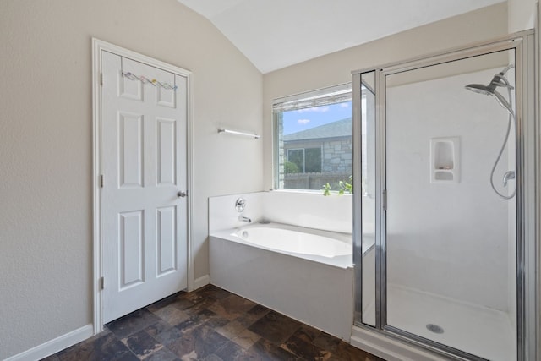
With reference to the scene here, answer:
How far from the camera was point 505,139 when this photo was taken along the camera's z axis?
1906mm

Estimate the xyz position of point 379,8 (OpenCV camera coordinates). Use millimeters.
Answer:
(909, -1443, 2188)

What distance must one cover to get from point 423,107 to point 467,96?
1.04 ft

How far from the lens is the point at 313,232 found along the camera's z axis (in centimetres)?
288

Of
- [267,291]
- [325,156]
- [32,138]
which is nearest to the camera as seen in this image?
[32,138]

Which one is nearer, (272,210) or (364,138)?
(364,138)

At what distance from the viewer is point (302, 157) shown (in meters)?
3.22

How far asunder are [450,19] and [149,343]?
3409mm

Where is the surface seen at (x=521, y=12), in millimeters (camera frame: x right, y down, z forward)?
(1574, -1057, 1643)

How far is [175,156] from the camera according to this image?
2398 millimetres

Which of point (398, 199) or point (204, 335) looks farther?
point (398, 199)

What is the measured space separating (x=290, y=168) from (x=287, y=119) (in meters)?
0.62

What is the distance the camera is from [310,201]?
3012 millimetres

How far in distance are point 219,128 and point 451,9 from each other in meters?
2.28

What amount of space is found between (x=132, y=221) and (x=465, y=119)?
2.87 metres

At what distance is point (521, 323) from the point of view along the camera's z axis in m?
1.40

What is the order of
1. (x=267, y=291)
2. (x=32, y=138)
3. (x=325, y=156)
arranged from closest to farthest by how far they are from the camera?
1. (x=32, y=138)
2. (x=267, y=291)
3. (x=325, y=156)

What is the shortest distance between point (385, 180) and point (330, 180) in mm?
1136

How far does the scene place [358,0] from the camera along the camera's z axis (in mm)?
2160

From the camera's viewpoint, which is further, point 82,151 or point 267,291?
point 267,291

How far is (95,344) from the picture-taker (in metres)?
1.77

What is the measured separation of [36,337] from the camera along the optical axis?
1647 mm

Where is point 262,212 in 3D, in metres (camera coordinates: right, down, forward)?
(-0.10, 0.42, 3.42)
